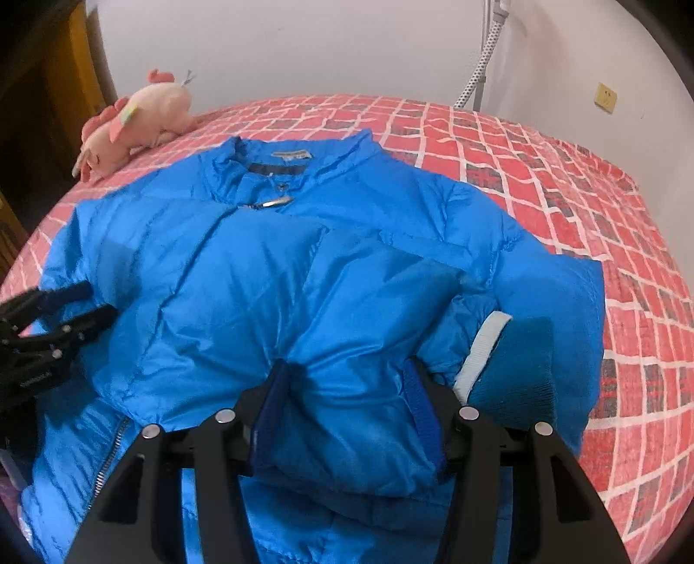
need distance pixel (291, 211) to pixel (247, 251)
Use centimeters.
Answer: Approximately 7.2 cm.
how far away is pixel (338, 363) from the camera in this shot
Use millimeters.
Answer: Approximately 107 mm.
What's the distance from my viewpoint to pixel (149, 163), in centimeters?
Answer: Approximately 33.3 cm.
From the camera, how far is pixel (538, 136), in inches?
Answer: Approximately 13.2 in.
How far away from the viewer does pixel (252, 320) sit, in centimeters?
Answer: Approximately 11.4 cm.
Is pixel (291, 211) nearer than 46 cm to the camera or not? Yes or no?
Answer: Yes.
